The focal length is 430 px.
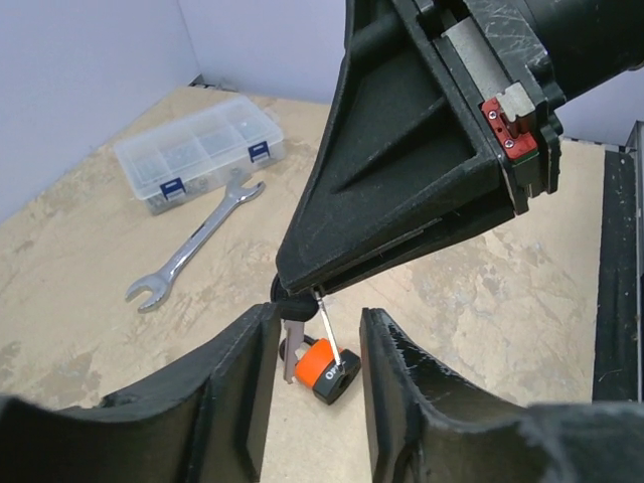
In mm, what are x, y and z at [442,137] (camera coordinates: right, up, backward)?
(36, 31, -129)

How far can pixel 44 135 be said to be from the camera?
2.006ft

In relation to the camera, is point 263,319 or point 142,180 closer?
point 263,319

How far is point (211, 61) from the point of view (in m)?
0.818

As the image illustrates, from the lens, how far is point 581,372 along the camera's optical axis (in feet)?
1.147

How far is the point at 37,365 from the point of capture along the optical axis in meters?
0.423

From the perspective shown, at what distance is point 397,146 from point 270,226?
15.51 inches

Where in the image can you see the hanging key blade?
(291,354)

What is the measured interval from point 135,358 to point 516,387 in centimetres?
34.4

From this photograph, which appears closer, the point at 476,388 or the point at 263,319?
the point at 476,388

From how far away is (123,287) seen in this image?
1.569ft

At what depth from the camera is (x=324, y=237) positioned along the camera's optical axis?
0.474 ft

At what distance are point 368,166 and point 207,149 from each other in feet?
1.567

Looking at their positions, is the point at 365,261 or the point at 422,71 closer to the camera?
the point at 422,71

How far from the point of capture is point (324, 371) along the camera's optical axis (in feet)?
1.168

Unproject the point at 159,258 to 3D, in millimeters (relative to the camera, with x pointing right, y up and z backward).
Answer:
(-185, -19, -503)

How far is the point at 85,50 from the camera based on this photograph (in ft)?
2.078

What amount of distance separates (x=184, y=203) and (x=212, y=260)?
11.5 centimetres
